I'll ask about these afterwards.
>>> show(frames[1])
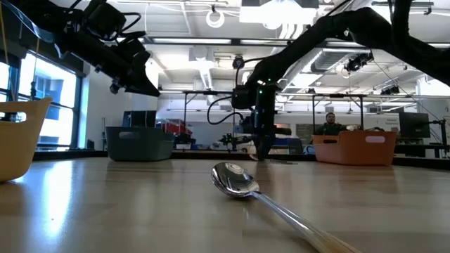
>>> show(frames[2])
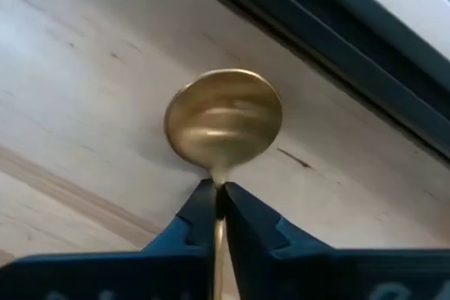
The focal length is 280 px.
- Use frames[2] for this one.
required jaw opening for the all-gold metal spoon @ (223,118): 4.1 centimeters
